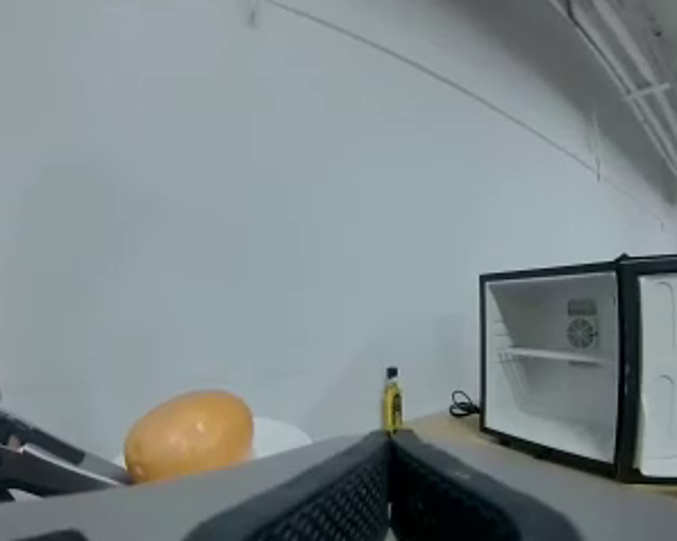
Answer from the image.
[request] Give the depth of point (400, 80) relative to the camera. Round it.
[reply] 1.17 m
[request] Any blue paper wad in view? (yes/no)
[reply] no
